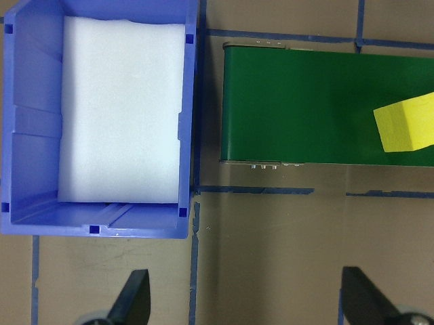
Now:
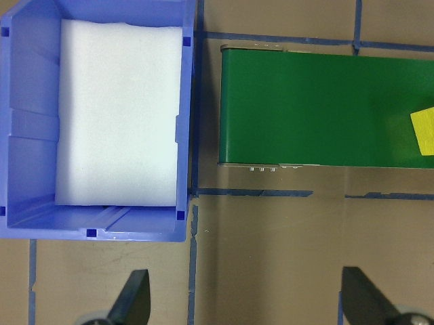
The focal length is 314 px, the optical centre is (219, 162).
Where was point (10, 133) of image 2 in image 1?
[14, 130]
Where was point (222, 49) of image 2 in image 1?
[225, 47]
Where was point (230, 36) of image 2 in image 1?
[233, 33]
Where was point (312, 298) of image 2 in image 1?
[313, 295]
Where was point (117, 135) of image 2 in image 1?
[120, 132]
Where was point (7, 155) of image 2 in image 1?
[11, 151]
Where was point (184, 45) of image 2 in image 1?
[187, 42]
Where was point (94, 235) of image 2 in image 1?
[97, 231]
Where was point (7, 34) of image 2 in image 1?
[10, 31]
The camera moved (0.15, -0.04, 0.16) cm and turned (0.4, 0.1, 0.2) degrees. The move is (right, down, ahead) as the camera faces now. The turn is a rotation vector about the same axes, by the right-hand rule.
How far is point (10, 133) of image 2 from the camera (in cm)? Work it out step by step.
In image 1: (14, 130)
Lens distortion: small
Corrected for the turn = (14, 130) rotated by (-0.4, -0.1, -0.2) degrees = (13, 133)
Disparity in x = 13 - 10 = 3 px, too small to triangulate
Estimated depth: about 33.8 cm
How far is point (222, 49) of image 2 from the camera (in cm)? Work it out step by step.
In image 1: (225, 47)
Lens distortion: small
Corrected for the turn = (225, 47) rotated by (-0.4, -0.1, -0.2) degrees = (224, 49)
Disparity in x = 224 - 222 = 2 px, too small to triangulate
Estimated depth: about 41.4 cm
